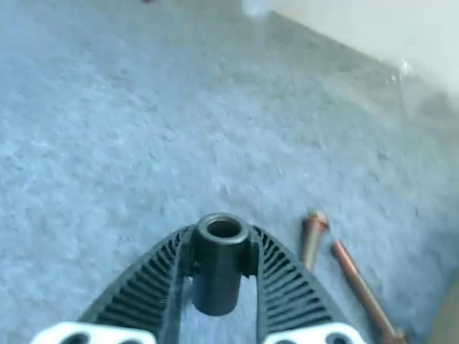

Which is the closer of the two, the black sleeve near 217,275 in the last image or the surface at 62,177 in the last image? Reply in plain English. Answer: It's the black sleeve near 217,275 in the last image.
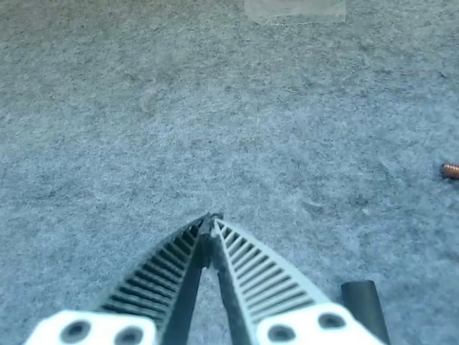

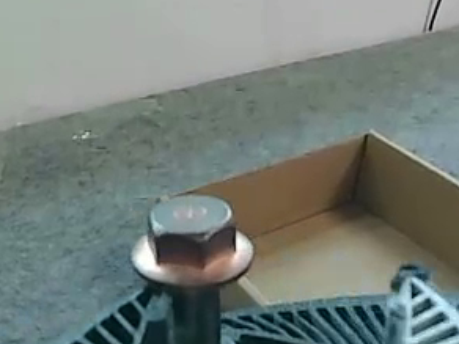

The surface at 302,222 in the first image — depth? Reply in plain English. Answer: It's 243 mm away.
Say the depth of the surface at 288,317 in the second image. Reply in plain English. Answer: It's 76 mm away.
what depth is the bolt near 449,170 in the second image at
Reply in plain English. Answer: It's 208 mm away.
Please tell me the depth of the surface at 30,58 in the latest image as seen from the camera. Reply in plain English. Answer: Around 512 mm.
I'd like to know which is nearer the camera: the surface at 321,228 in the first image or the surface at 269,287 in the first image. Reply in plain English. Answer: The surface at 269,287 in the first image is in front.
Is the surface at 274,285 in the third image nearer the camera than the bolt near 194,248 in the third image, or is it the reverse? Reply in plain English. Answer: That would be the bolt near 194,248 in the third image.
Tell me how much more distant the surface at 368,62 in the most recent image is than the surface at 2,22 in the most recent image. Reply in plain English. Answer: By about 183 mm.
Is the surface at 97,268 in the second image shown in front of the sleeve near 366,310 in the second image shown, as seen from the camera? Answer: no
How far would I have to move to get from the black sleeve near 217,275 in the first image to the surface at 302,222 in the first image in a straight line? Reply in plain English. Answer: 139 mm
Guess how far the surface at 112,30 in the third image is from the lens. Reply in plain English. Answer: Looks like 539 mm.
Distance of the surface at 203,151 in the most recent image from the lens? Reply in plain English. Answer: Approximately 513 mm.
